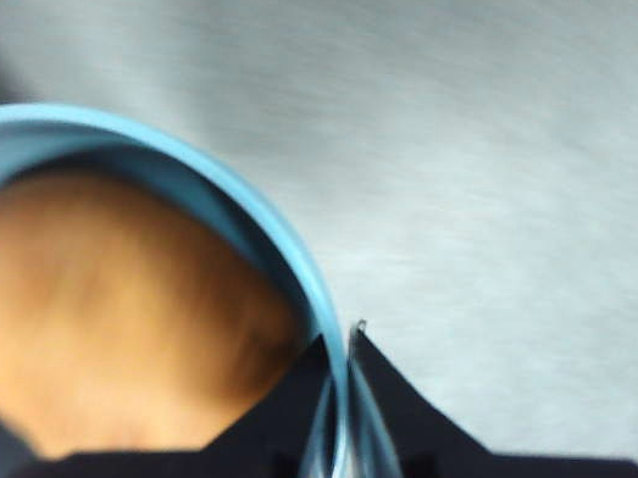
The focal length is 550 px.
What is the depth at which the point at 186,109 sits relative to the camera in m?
0.266

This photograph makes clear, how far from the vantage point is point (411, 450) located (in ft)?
0.259

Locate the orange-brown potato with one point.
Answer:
(105, 312)

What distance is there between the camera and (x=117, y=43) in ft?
0.891

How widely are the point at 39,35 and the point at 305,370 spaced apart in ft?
0.863

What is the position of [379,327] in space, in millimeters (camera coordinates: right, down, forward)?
(28, 41, 253)

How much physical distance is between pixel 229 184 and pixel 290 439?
0.240 ft

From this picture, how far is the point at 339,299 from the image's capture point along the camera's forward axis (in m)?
0.257

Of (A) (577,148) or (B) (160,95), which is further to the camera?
(B) (160,95)

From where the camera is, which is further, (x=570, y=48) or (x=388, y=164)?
(x=388, y=164)

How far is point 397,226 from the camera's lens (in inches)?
9.36

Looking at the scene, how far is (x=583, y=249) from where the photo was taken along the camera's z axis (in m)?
0.210

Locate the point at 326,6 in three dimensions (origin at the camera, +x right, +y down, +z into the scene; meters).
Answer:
(0.003, -0.096, 0.227)

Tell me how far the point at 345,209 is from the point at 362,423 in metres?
0.154

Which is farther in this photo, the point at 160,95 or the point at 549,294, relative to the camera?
the point at 160,95

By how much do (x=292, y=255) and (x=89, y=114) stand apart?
0.059m

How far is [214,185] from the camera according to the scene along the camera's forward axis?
5.41 inches

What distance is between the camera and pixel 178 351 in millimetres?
117
